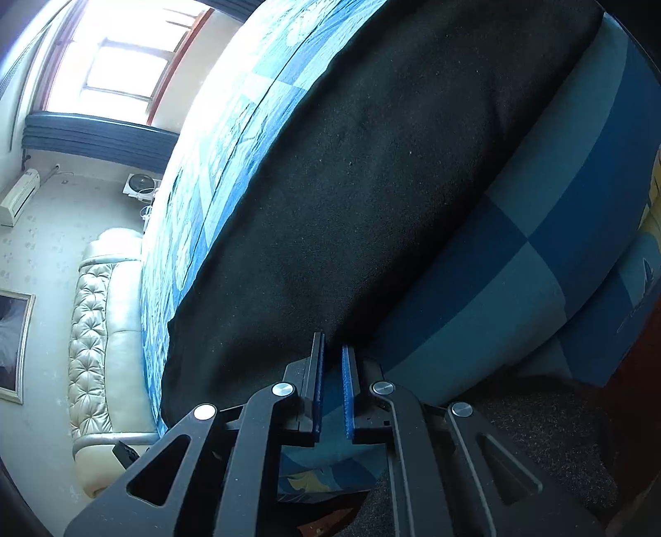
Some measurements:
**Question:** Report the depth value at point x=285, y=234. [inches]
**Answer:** 6.3in from the camera.

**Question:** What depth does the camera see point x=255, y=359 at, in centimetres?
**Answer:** Maybe 17.8cm.

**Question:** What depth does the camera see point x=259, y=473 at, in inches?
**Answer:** Depth: 1.6in.

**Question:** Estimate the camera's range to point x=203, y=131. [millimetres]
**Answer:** Somewhere near 511mm.

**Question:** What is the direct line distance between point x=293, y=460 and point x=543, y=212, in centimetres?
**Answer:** Straight line: 23.1cm.

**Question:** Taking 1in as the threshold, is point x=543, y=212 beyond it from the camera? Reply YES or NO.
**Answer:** YES

